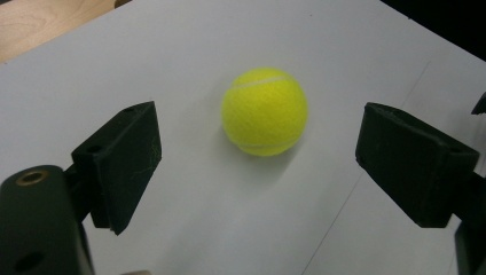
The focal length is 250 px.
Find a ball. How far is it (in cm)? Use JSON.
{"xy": [265, 112], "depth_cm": 16.5}
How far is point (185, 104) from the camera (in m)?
0.224
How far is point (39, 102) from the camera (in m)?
0.204
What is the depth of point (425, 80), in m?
0.295
